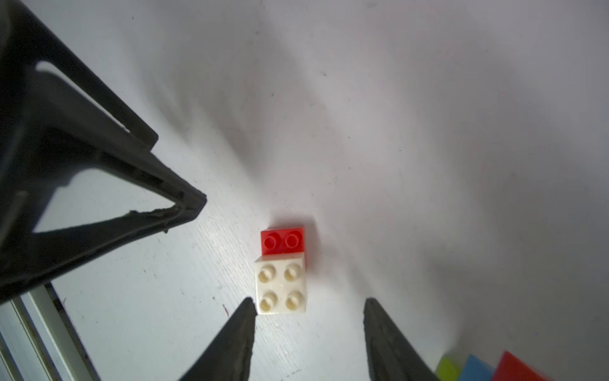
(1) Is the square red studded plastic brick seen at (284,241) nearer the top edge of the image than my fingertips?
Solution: Yes.
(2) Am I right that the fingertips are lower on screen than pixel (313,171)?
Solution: Yes.
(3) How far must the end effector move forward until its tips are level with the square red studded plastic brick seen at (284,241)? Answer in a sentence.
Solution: The along-axis distance from the fingertips to the square red studded plastic brick seen at (284,241) works out to 0.065 m.
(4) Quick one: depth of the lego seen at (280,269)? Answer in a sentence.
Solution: From the lens, the lego seen at (280,269) is about 0.138 m away.
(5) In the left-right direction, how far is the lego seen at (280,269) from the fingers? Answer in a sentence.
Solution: The left/right displacement of the lego seen at (280,269) relative to the tool tip is 0.016 m to the left.
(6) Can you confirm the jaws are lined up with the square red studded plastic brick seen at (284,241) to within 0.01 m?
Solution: No.
